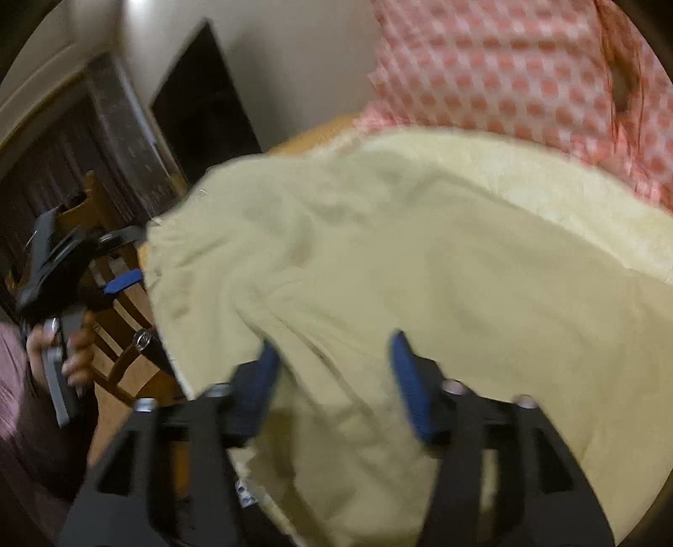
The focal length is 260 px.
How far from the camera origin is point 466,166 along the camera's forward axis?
23.1cm

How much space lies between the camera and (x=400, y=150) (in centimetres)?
31.1

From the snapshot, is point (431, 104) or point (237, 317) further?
point (431, 104)

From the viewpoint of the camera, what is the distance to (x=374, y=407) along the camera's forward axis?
3.98 inches

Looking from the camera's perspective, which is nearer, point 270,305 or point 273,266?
point 270,305

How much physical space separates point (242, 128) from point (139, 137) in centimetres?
232.3

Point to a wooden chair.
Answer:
[122,336]

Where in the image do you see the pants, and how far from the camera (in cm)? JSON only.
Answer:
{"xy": [420, 274], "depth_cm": 14.6}

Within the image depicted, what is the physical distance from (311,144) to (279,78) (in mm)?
484

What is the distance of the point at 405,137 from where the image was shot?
0.35 m

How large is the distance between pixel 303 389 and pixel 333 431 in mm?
26

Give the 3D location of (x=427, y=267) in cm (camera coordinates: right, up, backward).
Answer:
(5.4, 0.4, -14.9)

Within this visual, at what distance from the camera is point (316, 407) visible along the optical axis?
0.350 ft

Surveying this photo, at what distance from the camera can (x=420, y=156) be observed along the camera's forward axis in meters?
0.28

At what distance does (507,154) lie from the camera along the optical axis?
23.8 cm

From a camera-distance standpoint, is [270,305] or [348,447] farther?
[270,305]

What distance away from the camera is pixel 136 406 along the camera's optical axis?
0.06 meters

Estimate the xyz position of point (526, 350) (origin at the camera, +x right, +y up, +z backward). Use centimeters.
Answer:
(9.0, -3.6, -9.5)

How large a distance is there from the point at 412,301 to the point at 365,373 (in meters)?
0.05
